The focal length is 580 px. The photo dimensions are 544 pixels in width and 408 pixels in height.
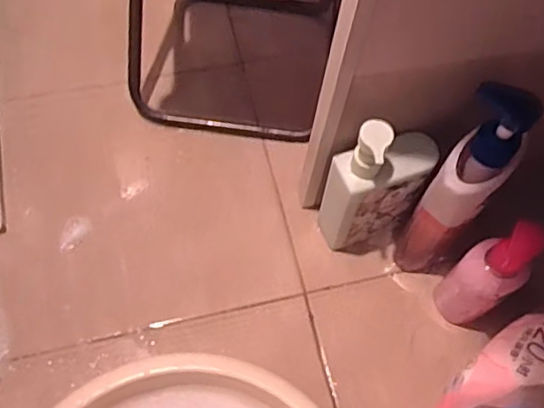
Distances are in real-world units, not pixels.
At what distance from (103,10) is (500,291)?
597 millimetres

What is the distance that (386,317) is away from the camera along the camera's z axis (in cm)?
62.4

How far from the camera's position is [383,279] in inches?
25.30

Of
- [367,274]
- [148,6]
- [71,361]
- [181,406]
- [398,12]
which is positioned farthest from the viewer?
[148,6]

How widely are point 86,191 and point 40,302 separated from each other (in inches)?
5.30

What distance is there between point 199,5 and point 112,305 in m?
0.428

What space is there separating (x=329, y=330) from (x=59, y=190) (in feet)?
1.121

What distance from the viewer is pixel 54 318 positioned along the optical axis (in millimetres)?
609

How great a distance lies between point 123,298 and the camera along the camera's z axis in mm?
636

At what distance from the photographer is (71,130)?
0.691 meters

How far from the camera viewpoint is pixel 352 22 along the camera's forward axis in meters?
0.406

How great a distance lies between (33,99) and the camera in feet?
2.326

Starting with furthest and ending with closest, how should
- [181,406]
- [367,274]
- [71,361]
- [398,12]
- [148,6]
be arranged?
[148,6] > [367,274] > [71,361] > [181,406] > [398,12]

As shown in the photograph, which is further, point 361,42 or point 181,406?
point 181,406

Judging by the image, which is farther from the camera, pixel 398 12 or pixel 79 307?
pixel 79 307

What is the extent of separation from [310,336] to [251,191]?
0.184 metres

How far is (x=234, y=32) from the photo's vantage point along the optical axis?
31.10 inches

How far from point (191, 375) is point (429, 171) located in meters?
0.290

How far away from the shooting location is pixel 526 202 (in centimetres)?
77.0

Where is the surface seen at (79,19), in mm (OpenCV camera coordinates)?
(-252, -241, 768)

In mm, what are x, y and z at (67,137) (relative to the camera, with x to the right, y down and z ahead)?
(-240, -79, 688)

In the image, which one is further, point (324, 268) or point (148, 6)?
point (148, 6)

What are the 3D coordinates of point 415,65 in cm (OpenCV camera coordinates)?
(12.0, -11.6, 48.1)
